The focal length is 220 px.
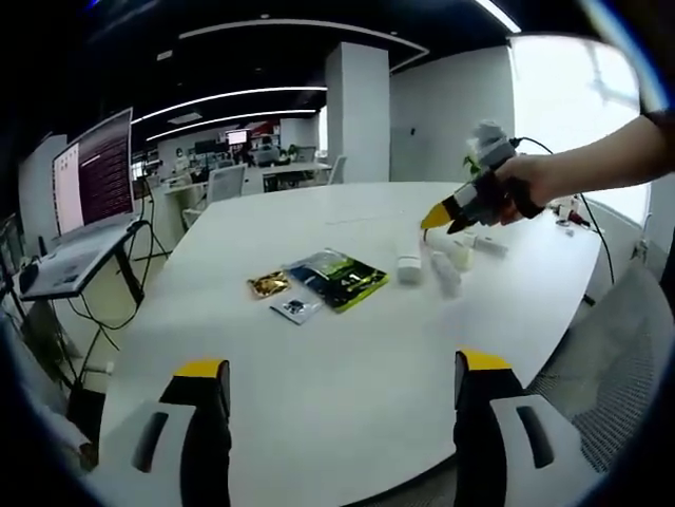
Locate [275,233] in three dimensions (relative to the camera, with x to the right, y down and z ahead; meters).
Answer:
(-0.171, -0.050, 0.560)

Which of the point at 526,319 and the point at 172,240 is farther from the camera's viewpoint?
the point at 172,240

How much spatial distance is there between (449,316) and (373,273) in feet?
0.491

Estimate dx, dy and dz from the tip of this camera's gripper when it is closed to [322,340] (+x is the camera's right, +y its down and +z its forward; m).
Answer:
(-0.021, 0.054, 0.129)

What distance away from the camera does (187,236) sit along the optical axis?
584 millimetres

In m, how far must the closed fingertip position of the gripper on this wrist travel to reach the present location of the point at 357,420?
0.109

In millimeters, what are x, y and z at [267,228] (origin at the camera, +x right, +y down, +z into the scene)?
(-211, -70, 605)

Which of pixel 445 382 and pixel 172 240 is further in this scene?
pixel 172 240

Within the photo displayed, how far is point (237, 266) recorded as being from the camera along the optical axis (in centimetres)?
41.3

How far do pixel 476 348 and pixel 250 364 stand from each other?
271 mm

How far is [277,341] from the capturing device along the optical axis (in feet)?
0.820

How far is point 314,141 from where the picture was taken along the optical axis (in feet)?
19.210

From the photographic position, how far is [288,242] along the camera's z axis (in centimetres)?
51.2

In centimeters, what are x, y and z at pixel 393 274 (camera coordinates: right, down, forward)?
(9.1, 3.6, 38.3)

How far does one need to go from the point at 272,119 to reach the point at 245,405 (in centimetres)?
687.8

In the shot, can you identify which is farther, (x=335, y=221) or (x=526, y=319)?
(x=335, y=221)

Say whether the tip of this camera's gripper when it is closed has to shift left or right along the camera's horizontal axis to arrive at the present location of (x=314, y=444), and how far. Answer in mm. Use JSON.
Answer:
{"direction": "left", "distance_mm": 21}

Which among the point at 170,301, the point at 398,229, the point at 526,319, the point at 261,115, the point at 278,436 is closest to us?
the point at 278,436

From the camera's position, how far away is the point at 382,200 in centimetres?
87.3

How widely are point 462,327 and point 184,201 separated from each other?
290.6 centimetres

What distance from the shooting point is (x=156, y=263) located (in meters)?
1.899

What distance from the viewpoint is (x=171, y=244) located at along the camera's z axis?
2.106 meters

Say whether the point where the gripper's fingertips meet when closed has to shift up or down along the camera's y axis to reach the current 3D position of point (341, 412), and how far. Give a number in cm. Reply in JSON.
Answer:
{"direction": "down", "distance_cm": 9.7}

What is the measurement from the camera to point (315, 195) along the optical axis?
3.132 ft

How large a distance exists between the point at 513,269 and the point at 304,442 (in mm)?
481

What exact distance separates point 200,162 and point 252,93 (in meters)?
2.219

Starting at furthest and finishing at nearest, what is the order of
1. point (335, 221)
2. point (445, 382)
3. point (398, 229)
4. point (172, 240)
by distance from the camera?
point (172, 240) > point (335, 221) > point (398, 229) > point (445, 382)
